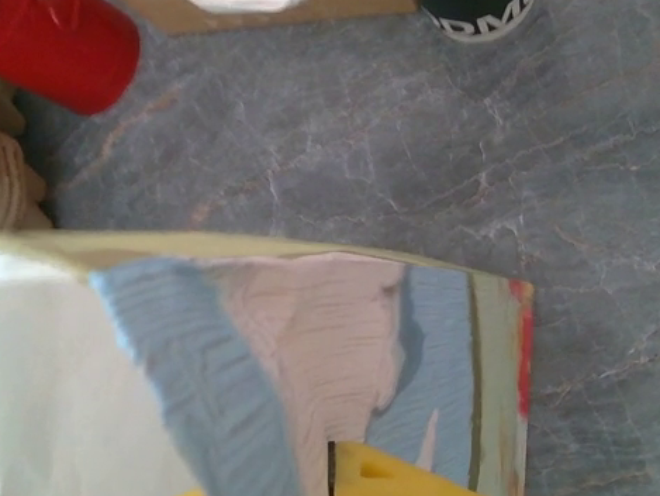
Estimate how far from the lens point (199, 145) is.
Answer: Around 40.1 centimetres.
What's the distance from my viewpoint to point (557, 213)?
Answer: Around 29.3 centimetres.
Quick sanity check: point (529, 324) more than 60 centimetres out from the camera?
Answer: No.
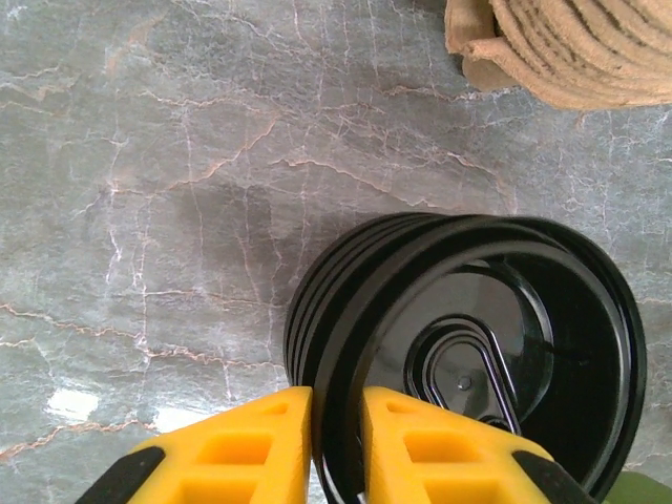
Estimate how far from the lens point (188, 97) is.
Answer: Around 14.0 centimetres.
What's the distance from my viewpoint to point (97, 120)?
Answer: Around 13.4 centimetres.
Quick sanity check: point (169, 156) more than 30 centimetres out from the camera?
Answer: No.
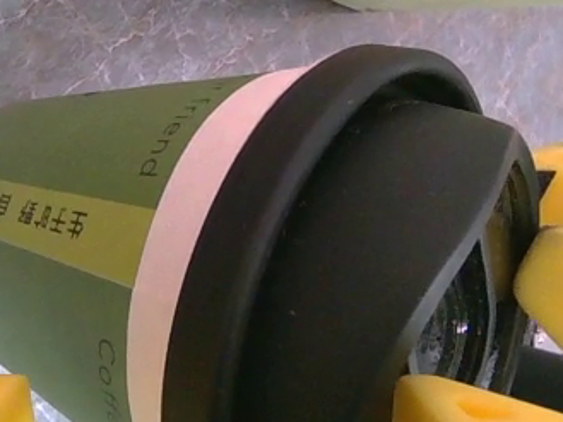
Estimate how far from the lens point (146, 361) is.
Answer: Around 9.0 centimetres.
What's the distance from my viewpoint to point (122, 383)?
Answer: Around 9.5 centimetres.
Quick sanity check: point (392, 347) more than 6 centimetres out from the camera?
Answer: Yes.
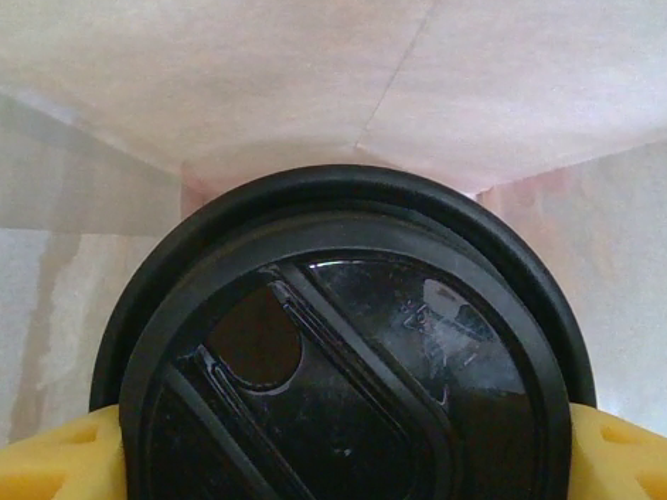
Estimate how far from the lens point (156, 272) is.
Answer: Around 9.3 centimetres.
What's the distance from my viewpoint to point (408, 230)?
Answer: Around 8.2 centimetres.
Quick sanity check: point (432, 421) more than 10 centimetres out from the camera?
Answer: No.
